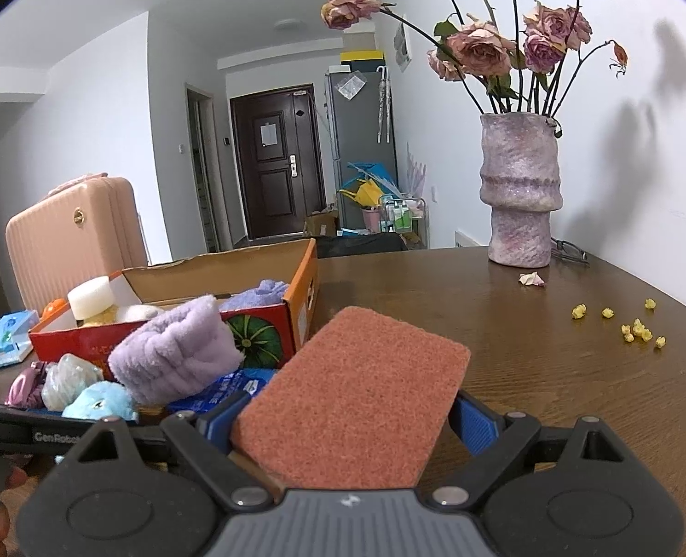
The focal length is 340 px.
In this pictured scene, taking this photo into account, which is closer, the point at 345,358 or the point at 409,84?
the point at 345,358

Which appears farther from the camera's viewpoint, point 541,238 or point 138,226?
point 138,226

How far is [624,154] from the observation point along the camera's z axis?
15.59 inches

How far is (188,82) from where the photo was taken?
9.604ft

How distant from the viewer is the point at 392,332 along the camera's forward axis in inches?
5.69

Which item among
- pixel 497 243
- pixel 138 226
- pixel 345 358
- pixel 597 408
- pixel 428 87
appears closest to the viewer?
pixel 345 358

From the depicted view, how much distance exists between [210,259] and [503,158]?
444mm

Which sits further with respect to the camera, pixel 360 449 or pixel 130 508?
pixel 360 449

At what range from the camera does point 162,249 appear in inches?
103.40

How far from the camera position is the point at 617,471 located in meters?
0.046

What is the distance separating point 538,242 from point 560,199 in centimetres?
7.7

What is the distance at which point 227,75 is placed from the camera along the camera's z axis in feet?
12.913

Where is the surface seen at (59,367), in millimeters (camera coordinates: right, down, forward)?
(-251, 69, 217)

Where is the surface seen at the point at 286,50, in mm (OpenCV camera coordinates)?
(-742, -2986, 3698)

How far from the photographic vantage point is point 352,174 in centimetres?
283.8

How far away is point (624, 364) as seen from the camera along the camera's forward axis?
222 millimetres

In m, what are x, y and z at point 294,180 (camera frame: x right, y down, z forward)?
(-0.668, -1.354, 4.557)

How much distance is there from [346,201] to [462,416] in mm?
2958

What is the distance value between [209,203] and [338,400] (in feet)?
12.697

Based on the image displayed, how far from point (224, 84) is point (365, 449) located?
5.064 metres

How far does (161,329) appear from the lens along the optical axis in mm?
225

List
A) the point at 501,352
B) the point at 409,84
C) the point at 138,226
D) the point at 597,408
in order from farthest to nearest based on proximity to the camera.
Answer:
the point at 409,84, the point at 138,226, the point at 501,352, the point at 597,408

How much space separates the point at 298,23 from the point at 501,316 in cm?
400.1
